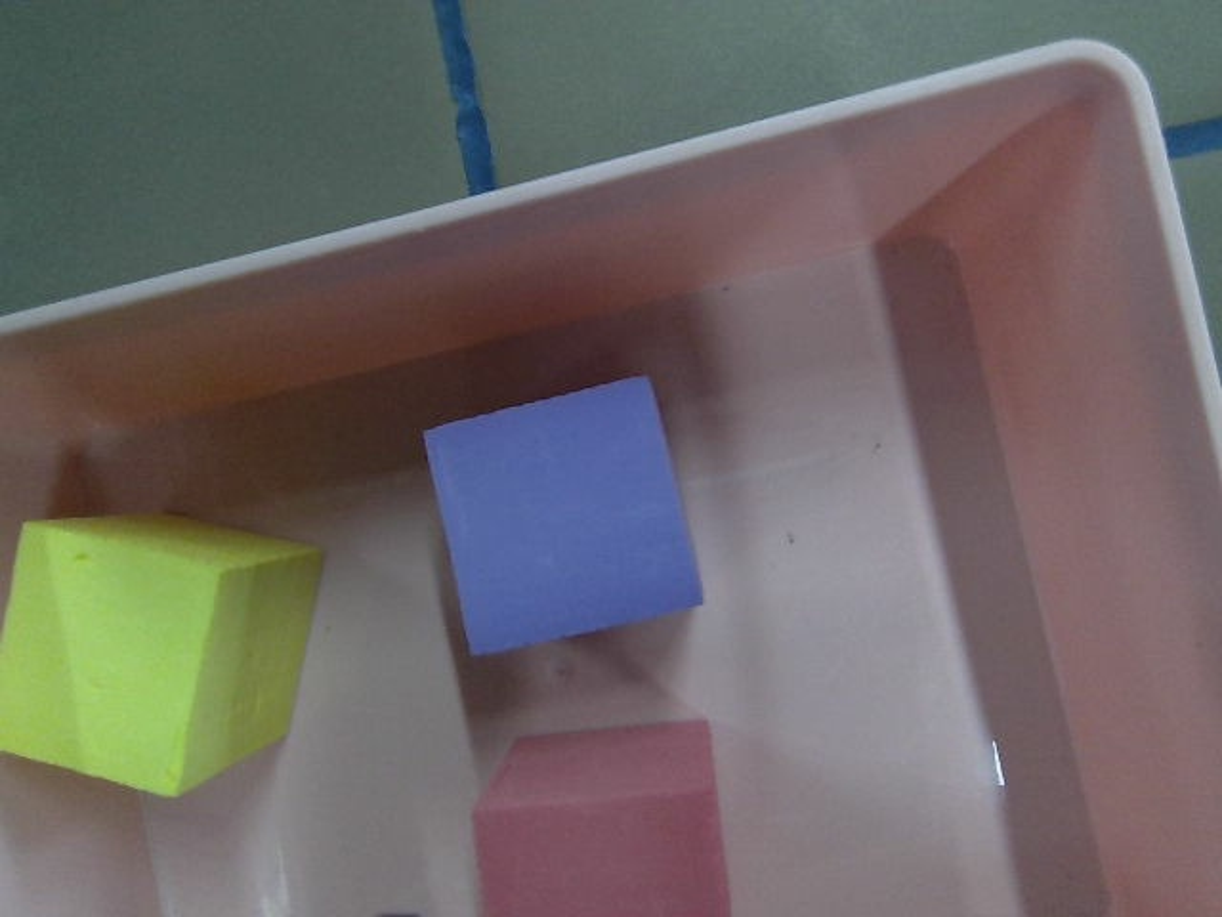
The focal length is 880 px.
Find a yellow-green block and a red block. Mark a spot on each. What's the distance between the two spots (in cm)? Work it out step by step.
Yellow-green block: at (151, 650), depth ≈ 23.5 cm
Red block: at (600, 822), depth ≈ 22.4 cm
Difference in the image plane ≈ 12.6 cm
Depth difference = 23.5 − 22.4 = 1.1 cm
Total distance = √(difference in the image plane² + depth difference²) = √(12.6² + 1.1²) = 12.6 cm
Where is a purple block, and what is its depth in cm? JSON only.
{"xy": [562, 511], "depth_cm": 22.6}
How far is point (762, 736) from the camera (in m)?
0.279
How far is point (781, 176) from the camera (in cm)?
20.4
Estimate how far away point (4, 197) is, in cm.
30.9
